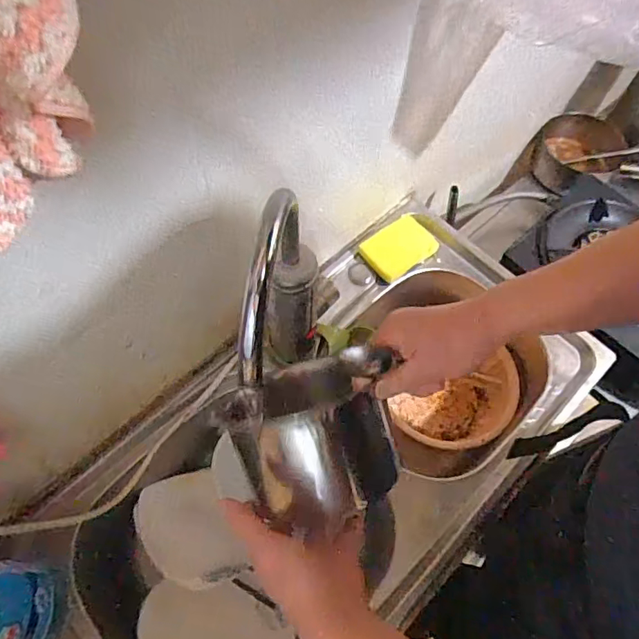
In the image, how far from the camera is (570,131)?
115.4 cm

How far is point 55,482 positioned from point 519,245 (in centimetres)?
82.6

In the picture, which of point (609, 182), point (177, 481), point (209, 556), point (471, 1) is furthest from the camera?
point (609, 182)

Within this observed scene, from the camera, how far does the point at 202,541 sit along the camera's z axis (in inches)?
26.92

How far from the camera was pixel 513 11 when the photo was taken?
0.51 m

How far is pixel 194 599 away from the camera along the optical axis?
61.7 cm

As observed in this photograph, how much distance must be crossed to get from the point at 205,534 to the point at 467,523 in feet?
1.14

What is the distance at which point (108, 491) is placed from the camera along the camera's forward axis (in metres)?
0.61

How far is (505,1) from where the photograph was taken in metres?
0.50

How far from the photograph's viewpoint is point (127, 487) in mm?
621

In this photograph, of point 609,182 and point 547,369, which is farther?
point 609,182

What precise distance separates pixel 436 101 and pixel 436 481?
0.48m

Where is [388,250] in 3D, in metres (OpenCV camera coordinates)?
(0.104, -0.104, 0.770)

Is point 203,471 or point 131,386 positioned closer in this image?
point 131,386

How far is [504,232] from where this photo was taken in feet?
3.72

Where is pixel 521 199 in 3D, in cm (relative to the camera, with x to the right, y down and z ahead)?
(42.0, -24.9, 105.6)

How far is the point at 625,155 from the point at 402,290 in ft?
2.28

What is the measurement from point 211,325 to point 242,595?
34.2 centimetres

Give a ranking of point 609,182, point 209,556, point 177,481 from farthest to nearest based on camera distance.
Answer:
point 609,182, point 177,481, point 209,556

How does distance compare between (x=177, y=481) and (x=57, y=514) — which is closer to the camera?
(x=57, y=514)

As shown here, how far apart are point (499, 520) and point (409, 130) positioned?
501mm

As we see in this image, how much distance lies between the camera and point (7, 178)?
9.61 inches

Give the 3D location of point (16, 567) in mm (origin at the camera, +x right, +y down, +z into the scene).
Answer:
(-289, 236, 484)
